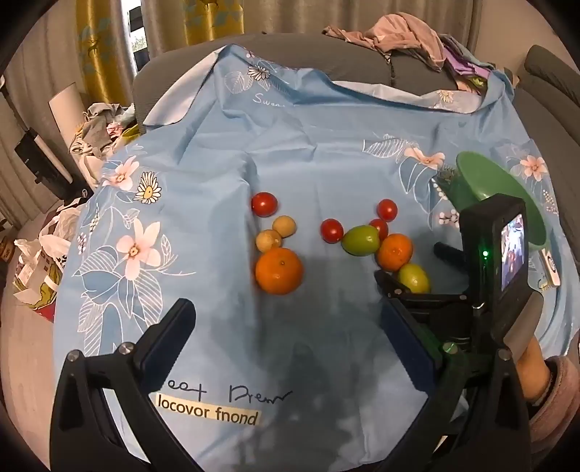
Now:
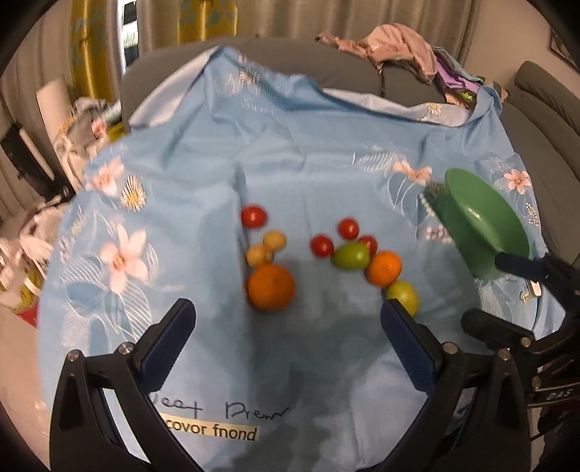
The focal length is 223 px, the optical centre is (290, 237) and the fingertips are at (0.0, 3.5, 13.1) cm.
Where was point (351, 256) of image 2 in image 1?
[361, 239]
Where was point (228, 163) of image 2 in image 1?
[239, 154]
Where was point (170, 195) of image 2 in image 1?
[182, 188]
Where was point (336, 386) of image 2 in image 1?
[342, 370]
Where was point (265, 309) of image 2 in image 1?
[272, 291]
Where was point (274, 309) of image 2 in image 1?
[281, 291]
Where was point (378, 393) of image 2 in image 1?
[385, 380]
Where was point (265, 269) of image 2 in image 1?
[273, 252]
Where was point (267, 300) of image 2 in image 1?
[274, 282]
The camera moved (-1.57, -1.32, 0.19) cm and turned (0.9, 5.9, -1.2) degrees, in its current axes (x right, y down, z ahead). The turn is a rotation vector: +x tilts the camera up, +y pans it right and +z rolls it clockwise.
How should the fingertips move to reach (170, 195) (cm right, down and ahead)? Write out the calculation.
In image 1: (182, 188)
Lens distortion: too large to triangulate
Depth by eye: about 27.0 cm
Right of the camera: about -16.6 cm
Down from the camera: about -5.8 cm
From the fingertips = (right, down, depth) - fingertips = (-16.6, -5.8, 27.0) - (0.0, 3.5, 13.1) = (-16.6, -9.3, 13.9) cm
Would the fingertips close on that exact spot? no
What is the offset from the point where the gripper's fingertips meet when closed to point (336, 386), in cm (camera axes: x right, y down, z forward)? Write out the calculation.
In image 1: (342, 370)
Lens distortion: too large to triangulate
Depth by eye: about 16.1 cm
Right of the camera: about 4.1 cm
Down from the camera: about 13.1 cm
From the fingertips = (right, down, depth) - fingertips = (4.1, 13.1, 16.1) - (0.0, 3.5, 13.1) = (4.1, 9.6, 3.0) cm
Would the fingertips close on that exact spot? no
